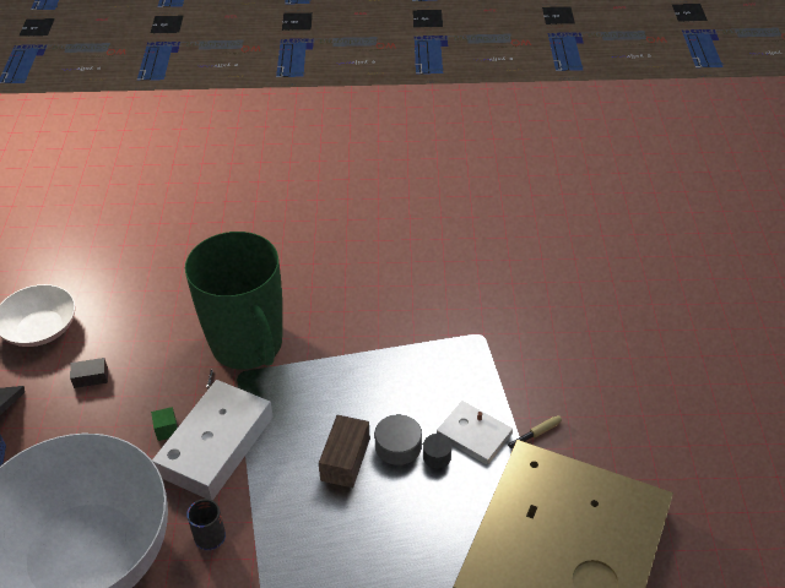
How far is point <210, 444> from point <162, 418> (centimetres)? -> 6.6 cm
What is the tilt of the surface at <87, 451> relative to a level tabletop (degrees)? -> 75°
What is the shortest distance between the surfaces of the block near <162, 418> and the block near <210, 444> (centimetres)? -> 0.8 cm
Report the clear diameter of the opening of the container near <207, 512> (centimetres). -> 2.7 cm
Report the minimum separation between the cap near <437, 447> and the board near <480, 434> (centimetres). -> 0.6 cm
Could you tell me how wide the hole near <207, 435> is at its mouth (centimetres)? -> 1.2 cm
